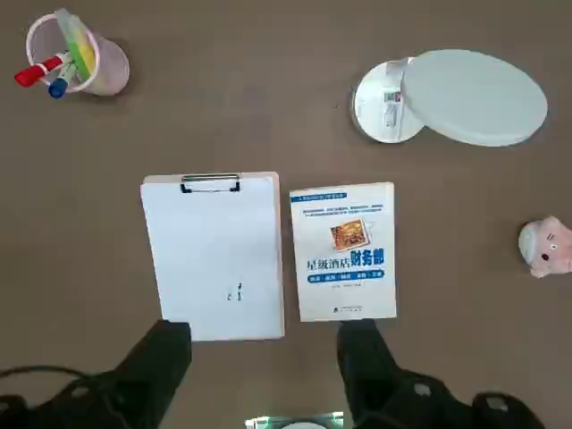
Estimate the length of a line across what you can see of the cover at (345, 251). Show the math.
Real size ≈ 16.9 cm
Endpoints: (295, 255), (394, 249)
Apparent size = √((394 - 295)² + (255 - 249)²) = 99 px
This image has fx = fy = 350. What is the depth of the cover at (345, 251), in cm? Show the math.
Distance from the camera = focal length · real size / apparent size = 350 · 16.9 / 99 = 59.7 cm
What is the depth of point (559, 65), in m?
0.528
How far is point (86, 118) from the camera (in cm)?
54.1
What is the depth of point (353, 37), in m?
0.515
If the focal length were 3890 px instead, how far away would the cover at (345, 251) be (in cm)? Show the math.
Distance from the camera = focal length · real size / apparent size = 3890 · 16.9 / 99 = 664.1 cm
